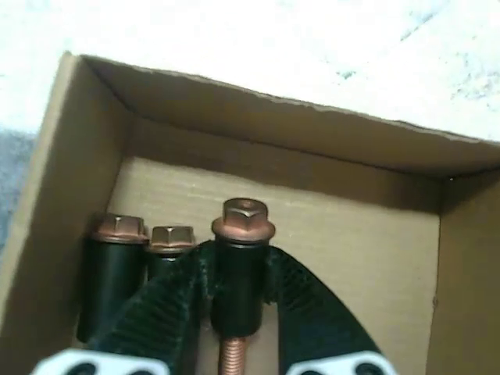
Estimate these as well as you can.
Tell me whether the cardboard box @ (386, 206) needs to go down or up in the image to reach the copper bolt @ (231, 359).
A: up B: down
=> B
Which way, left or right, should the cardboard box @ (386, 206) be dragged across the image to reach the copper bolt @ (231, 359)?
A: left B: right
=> A
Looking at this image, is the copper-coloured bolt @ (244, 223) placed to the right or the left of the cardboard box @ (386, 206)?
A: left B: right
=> A
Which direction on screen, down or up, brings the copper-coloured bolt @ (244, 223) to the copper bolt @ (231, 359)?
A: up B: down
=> B
